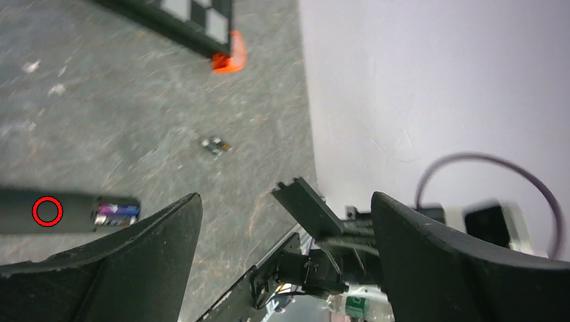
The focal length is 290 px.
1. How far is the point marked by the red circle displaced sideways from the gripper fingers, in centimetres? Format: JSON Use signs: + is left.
{"left_cm": 21.5}
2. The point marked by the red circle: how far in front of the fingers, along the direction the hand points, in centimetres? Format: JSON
{"value_cm": 5.0}
